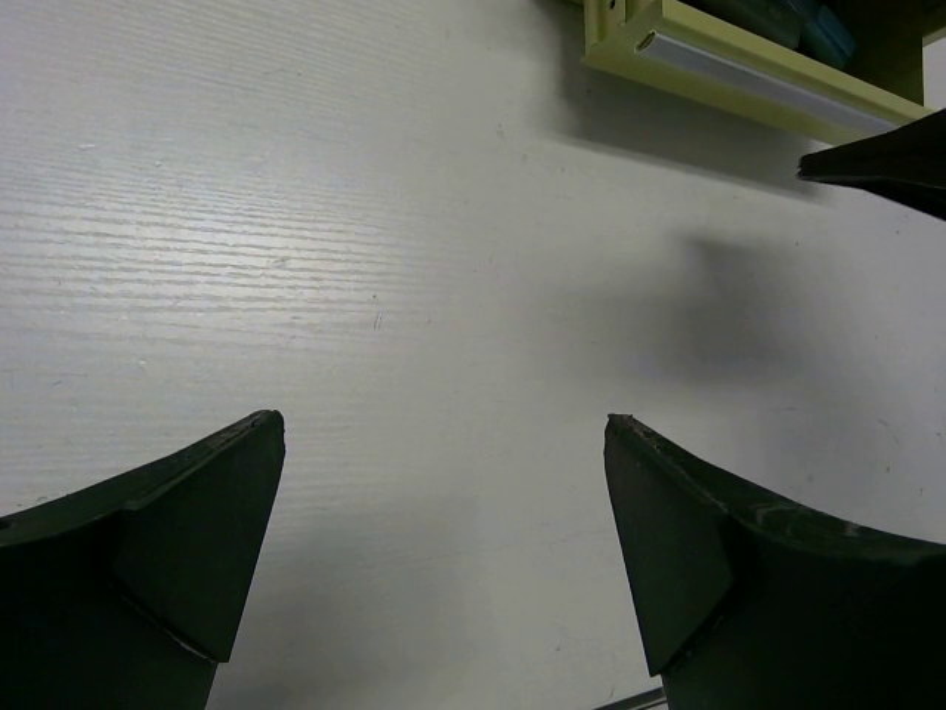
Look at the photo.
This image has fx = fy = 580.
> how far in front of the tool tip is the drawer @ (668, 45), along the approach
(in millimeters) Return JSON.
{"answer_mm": 192}
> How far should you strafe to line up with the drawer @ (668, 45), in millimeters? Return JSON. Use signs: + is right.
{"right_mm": 97}
